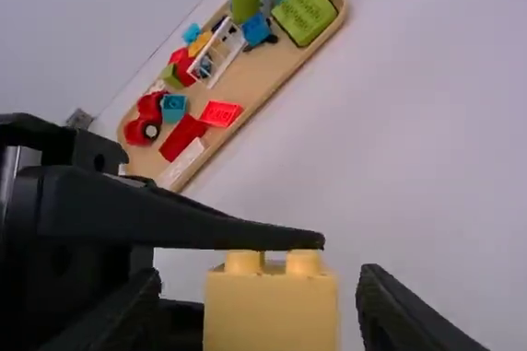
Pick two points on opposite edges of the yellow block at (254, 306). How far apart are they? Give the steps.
Actual size ≈ 3.3 cm
Edge pixels: (204, 306), (338, 306)
Apparent size = 338 - 204 = 134 px
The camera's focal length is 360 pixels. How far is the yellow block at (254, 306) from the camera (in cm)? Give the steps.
Depth = focal length · actual size / apparent size = 360 · 3.3 / 134 = 8.9 cm
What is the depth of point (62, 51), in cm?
68.5
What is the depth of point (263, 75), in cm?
45.7
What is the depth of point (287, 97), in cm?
41.2
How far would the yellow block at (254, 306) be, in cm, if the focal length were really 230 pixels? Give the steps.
Depth = focal length · actual size / apparent size = 230 · 3.3 / 134 = 5.7 cm
